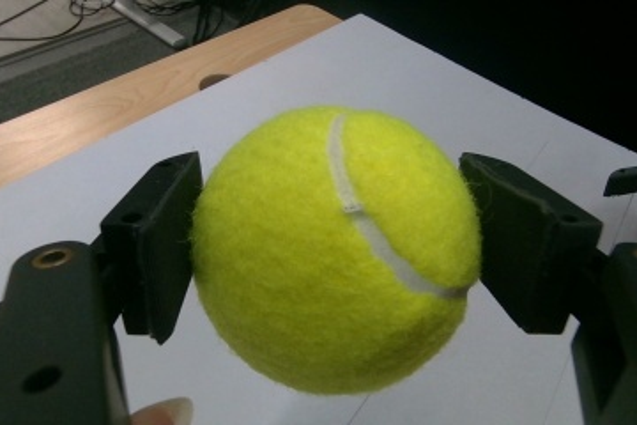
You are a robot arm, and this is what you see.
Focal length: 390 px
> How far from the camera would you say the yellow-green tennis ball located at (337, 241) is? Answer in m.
Estimated at 0.072 m.
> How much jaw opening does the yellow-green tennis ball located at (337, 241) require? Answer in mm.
The yellow-green tennis ball located at (337, 241): about 65 mm.
